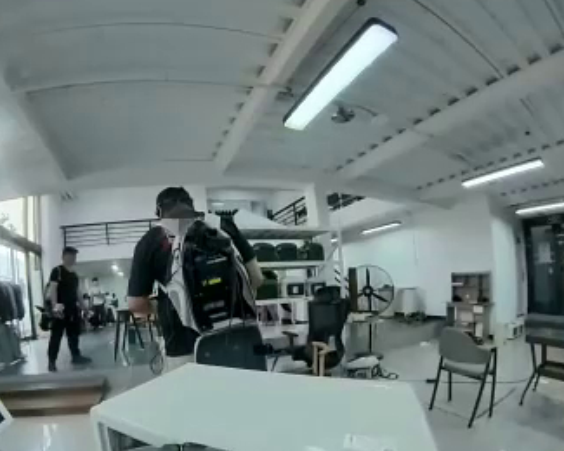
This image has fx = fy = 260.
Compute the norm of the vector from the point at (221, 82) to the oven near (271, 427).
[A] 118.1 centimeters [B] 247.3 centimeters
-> B
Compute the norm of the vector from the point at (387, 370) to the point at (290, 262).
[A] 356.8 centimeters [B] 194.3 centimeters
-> B
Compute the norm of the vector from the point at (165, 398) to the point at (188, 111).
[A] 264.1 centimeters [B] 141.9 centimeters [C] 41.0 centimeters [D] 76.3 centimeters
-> A
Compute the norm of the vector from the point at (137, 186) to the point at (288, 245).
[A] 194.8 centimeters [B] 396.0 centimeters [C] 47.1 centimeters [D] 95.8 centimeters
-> A
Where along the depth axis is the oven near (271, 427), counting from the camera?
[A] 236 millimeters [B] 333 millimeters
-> A
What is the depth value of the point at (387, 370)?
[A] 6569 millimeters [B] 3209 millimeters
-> B
